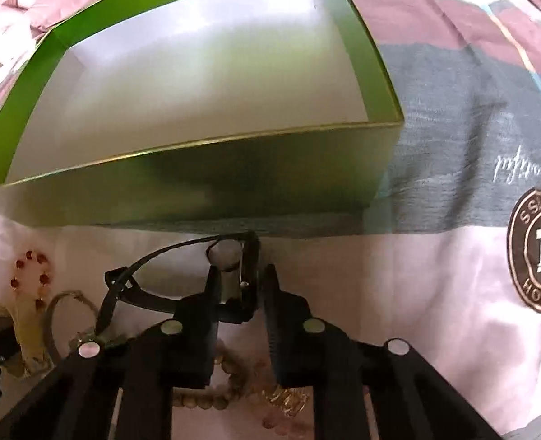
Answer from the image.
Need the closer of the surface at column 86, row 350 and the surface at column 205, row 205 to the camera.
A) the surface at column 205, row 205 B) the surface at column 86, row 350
B)
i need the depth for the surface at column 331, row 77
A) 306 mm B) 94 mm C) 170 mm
C)
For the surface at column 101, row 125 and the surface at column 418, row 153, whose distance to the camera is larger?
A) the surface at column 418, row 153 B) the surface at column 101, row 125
B)
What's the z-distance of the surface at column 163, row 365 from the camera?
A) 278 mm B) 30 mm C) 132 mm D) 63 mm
D)
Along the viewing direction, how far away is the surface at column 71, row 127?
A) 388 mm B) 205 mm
B)
